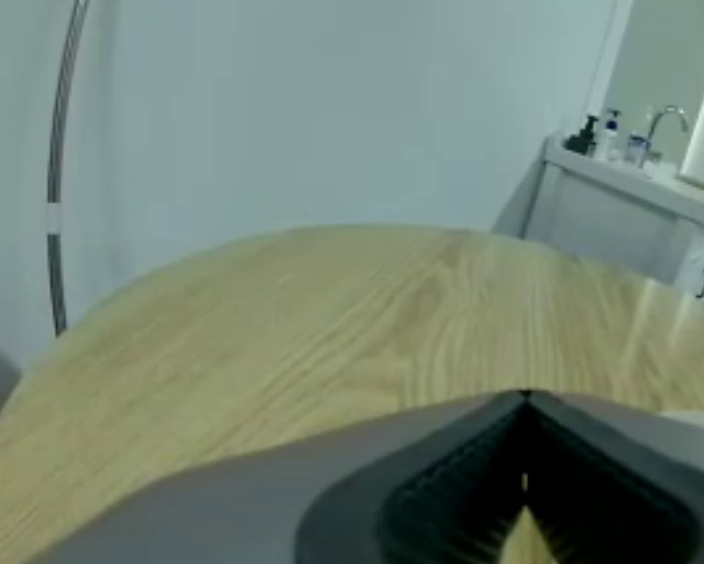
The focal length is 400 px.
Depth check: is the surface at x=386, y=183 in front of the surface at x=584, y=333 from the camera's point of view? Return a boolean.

False

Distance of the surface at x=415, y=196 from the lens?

86.6cm or so.

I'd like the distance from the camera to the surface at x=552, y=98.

88.0cm.

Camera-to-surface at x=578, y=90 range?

It's about 90.3cm away.

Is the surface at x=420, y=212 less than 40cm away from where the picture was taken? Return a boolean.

False

